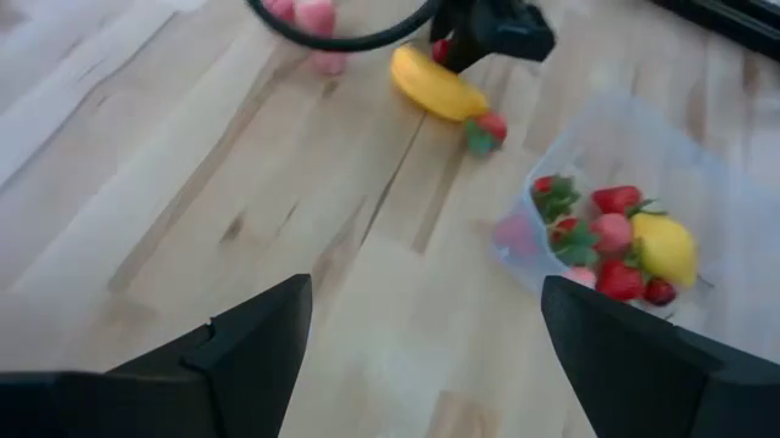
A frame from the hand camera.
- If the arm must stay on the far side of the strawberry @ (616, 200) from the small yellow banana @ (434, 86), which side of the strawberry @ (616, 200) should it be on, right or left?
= right
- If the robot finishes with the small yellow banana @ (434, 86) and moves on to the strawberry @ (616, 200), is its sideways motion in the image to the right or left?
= right
